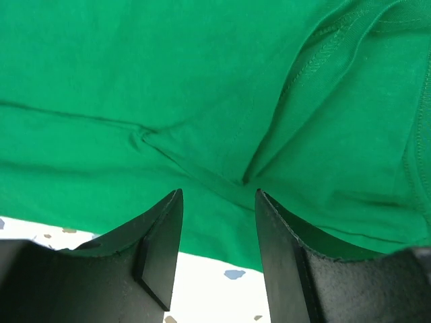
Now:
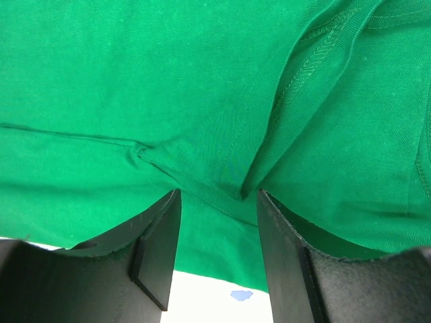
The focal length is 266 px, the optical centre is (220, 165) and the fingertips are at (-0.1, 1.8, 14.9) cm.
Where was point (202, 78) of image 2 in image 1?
[209, 66]
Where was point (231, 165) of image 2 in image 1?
[234, 153]
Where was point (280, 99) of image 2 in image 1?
[285, 92]
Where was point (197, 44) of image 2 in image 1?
[206, 33]
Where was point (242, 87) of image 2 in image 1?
[249, 77]
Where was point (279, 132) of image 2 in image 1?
[282, 124]
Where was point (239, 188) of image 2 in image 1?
[241, 176]
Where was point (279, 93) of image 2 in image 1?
[285, 86]
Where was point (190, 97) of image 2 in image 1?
[196, 85]
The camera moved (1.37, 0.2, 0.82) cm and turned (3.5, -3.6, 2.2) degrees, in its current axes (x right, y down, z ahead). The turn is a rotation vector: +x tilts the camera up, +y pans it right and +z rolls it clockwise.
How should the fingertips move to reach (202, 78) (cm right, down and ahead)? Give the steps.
In image 1: (209, 66)
Lens distortion: small
With the camera's turn undone = (209, 66) rotated by (-3.5, 3.6, -2.2) degrees = (222, 84)
Shift in x = 222 − 202 = 20 px
Pixels from centre = 222 − 220 = 2 px
Depth = (focal length × move right − pixels from centre × move ahead) / shift = (266 × 1.37 − 2 × 0.82) / 20 = (364.42 − 1.64) / 20 = 362.78 / 20 = 18.1 cm
Right of the camera = (x − centre x) × depth / focal length = (202 − 220) × 18.1 / 266 = -1.2 cm
Down from the camera = (y − centre y) × depth / focal length = (78 − 165) × 18.1 / 266 = -5.9 cm
From the fingertips = (right, down, depth) − fingertips = (-1.2, -5.9, 18.1) − (-0.1, 1.8, 14.9) = (-1.1, -7.7, 3.2) cm
Would the fingertips close on that exact spot? no
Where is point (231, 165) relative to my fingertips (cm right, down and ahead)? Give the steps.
In image 1: (234, 153)
Lens distortion: small
With the camera's turn undone = (234, 153) rotated by (-3.5, 3.6, -2.2) degrees = (251, 168)
Shift in x = 251 − 231 = 20 px
Pixels from centre = 251 − 220 = 31 px
Depth = (focal length × move right − pixels from centre × move ahead) / shift = (266 × 1.37 − 31 × 0.82) / 20 = (364.42 − 25.42) / 20 = 339 / 20 = 16.9 cm
Right of the camera = (x − centre x) × depth / focal length = (231 − 220) × 16.9 / 266 = 0.7 cm
Down from the camera = (y − centre y) × depth / focal length = (165 − 165) × 16.9 / 266 = 0.0 cm
From the fingertips = (right, down, depth) − fingertips = (0.7, 0.0, 16.9) − (-0.1, 1.8, 14.9) = (0.8, -1.8, 2.0) cm
Would the fingertips close on that exact spot? no
